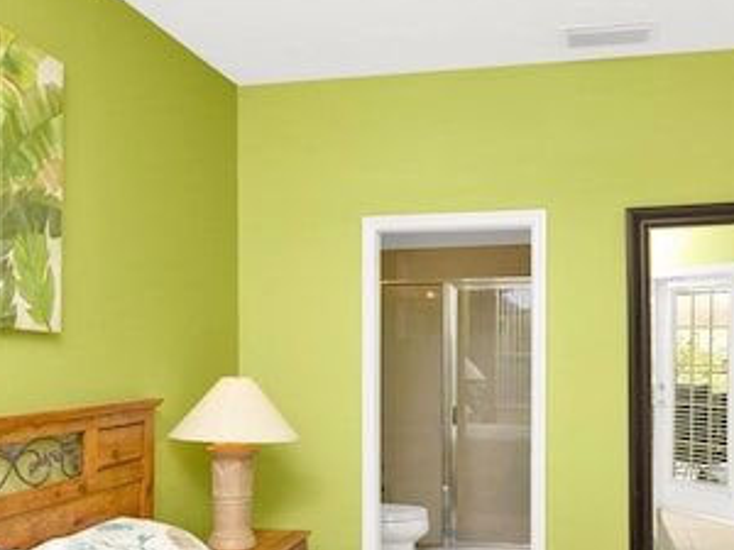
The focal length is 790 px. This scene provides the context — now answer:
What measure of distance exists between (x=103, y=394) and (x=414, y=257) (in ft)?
10.1

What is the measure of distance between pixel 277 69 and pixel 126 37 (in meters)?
0.85

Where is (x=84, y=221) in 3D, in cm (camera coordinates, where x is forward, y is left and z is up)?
(294, 97, 18)

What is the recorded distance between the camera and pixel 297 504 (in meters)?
3.87

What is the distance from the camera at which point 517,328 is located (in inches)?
215

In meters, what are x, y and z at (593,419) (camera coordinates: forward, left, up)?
(3.47, -1.03, -0.66)

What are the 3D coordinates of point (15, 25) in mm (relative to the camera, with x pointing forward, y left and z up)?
(2681, 1066, 757)

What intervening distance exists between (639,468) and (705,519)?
392 millimetres

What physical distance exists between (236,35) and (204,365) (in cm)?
143

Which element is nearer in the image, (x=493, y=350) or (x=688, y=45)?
(x=688, y=45)

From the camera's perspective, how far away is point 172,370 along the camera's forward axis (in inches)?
134

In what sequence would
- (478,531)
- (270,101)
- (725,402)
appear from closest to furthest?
(725,402) → (270,101) → (478,531)

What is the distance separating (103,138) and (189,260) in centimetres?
71

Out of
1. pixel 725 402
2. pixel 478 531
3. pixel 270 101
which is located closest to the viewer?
pixel 725 402

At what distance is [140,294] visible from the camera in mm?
3232

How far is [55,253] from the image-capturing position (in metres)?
2.74

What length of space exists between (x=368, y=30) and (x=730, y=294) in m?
1.94

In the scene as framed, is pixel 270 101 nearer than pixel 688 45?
No

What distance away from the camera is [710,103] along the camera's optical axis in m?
3.43

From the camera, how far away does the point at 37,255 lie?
266 centimetres

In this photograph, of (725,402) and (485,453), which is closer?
(725,402)

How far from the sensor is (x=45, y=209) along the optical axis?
271 cm

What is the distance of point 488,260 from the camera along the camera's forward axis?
5540mm
